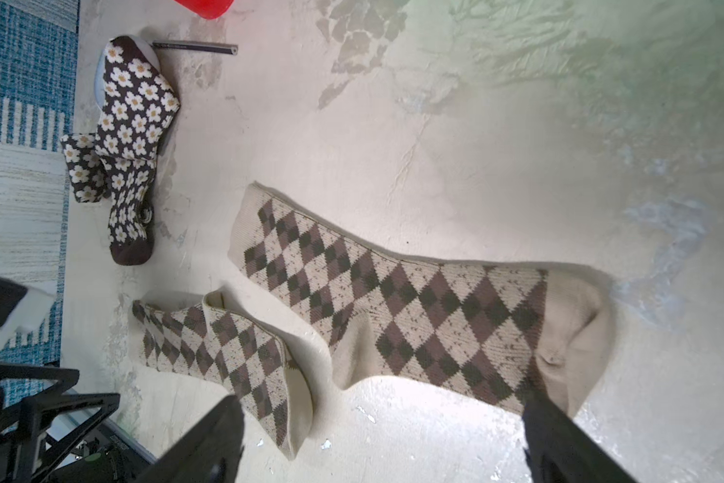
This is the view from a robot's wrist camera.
**Question:** does the gripper need to shift left to line up with the brown-tan argyle sock at (x=205, y=342)
(a) Yes (b) No
**Answer:** a

**Question:** Please estimate how far the brown-tan argyle sock at (x=205, y=342) lies ahead of the gripper tips along its pointing axis.
(a) 35 cm (b) 11 cm (c) 19 cm
**Answer:** c

